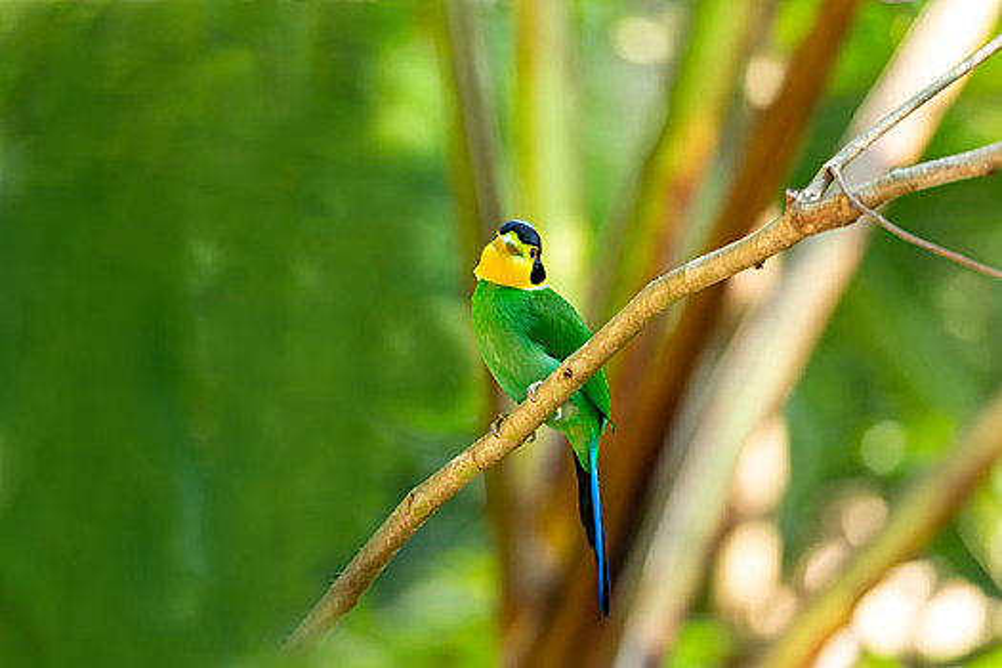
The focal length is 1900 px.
Tip to tip, the bird measures about 9.3 inches.
